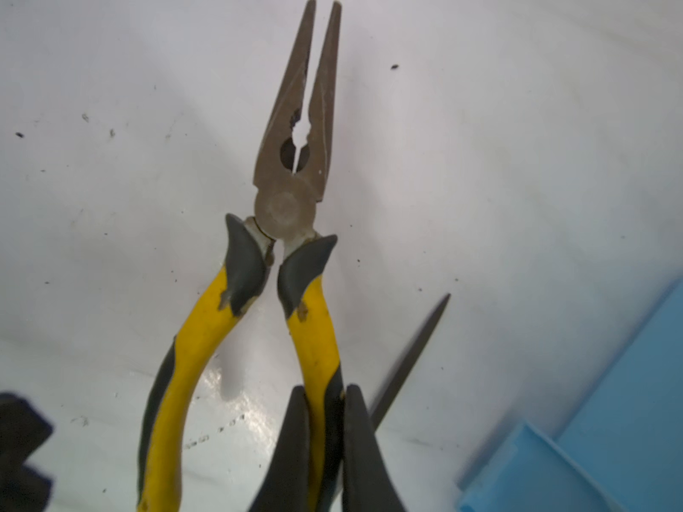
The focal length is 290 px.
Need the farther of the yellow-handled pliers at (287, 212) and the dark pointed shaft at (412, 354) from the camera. the dark pointed shaft
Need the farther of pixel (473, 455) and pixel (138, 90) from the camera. pixel (473, 455)
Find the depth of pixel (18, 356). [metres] 0.121 meters
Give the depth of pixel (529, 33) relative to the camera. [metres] 0.128 meters
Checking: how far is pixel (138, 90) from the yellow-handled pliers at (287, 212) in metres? 0.098 meters
